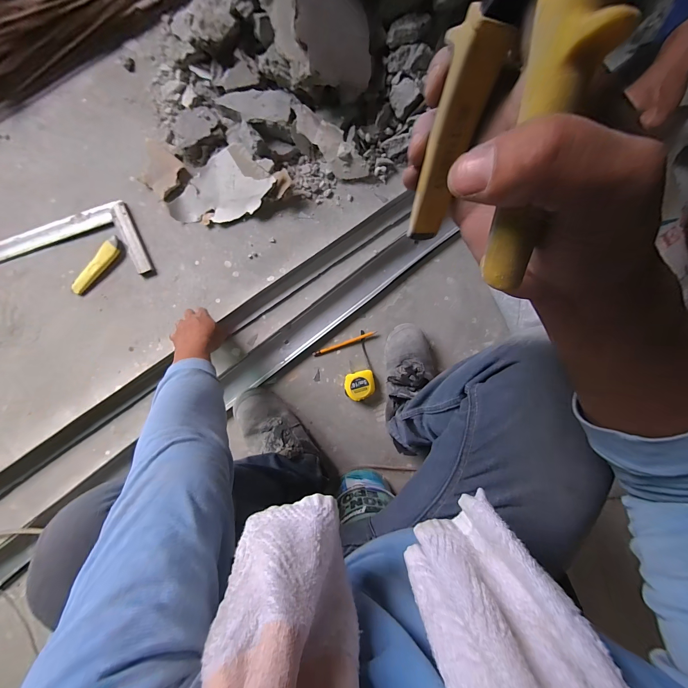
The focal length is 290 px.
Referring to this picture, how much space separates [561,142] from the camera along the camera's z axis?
3.50 inches

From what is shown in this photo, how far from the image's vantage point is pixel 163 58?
62.6 cm

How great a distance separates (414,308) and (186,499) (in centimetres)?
59.5

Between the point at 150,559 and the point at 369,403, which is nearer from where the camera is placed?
the point at 150,559

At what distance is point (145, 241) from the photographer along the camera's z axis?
25.86 inches

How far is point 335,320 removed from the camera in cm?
71.0

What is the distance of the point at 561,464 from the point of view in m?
0.269

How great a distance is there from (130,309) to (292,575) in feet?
2.323

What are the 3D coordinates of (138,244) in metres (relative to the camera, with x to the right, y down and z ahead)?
(-0.459, -0.223, 0.654)

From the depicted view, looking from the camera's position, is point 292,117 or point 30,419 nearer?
point 292,117

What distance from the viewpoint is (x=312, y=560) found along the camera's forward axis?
198 mm

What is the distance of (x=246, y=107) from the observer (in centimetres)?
60.8

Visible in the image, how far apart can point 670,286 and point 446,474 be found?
0.924 ft

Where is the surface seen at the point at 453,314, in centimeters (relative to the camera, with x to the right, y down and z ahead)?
(26.5, -7.1, 71.2)

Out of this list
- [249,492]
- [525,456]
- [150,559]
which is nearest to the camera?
[150,559]

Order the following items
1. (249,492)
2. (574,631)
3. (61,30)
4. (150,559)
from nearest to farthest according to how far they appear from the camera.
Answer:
(574,631) < (150,559) < (249,492) < (61,30)

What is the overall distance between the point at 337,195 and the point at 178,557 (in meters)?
0.685

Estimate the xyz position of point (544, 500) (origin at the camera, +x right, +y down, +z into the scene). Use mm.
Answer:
(195, 153, 285)

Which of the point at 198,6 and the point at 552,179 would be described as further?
the point at 198,6

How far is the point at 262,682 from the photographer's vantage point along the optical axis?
0.442ft

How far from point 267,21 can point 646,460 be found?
0.887 m

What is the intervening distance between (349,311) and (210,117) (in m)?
0.502

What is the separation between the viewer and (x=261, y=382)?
0.702 meters
